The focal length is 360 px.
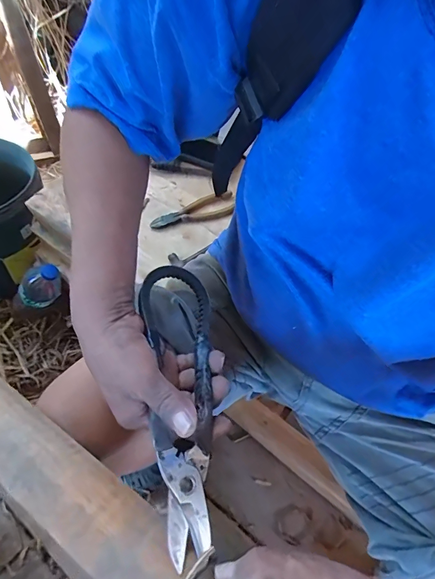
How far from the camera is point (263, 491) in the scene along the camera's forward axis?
2.445 ft

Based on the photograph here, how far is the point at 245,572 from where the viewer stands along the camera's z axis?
0.21 meters

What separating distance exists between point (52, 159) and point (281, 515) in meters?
1.28

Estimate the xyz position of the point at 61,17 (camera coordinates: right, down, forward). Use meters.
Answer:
(-0.569, -0.995, 1.311)

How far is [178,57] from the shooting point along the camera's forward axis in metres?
0.24

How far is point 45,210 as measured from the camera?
70.3 cm

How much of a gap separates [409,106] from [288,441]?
0.56 m

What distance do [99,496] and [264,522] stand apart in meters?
0.60

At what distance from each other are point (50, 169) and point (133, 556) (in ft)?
4.20

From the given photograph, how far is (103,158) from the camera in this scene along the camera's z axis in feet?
1.04

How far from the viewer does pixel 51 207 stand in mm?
708

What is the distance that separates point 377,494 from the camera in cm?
38.9

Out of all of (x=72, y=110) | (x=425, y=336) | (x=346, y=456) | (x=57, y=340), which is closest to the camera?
(x=425, y=336)

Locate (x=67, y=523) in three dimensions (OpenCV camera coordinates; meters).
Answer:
(-0.100, 0.156, 0.239)

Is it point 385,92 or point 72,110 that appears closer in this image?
point 385,92

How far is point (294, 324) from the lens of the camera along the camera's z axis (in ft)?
1.10

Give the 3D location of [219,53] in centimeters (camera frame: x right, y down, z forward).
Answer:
(0.1, -14.7, 22.4)

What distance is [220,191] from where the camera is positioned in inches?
14.98

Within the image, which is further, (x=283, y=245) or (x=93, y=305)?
(x=283, y=245)

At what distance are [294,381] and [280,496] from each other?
18.54 inches

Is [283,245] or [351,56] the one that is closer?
[351,56]

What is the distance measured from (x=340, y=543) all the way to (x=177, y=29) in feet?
2.82

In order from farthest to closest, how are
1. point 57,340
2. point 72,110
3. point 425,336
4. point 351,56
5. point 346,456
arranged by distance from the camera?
point 57,340, point 346,456, point 72,110, point 425,336, point 351,56
